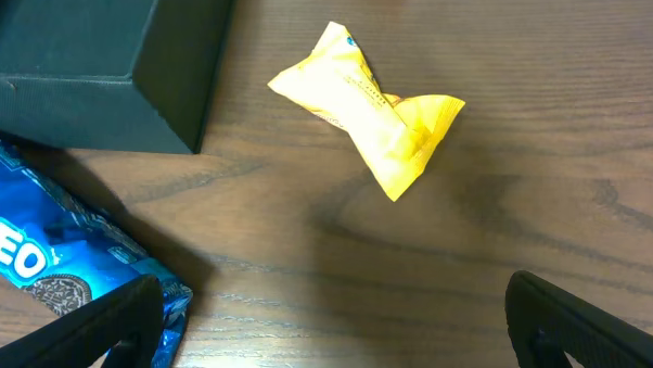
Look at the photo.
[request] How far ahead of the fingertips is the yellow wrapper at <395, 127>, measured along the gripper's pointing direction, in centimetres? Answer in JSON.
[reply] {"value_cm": 10.7}
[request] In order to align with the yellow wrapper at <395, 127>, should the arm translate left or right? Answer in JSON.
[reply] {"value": "right"}
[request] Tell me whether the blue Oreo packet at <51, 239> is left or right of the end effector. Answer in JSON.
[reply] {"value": "left"}
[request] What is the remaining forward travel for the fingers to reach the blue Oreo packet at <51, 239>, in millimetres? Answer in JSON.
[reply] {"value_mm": 66}
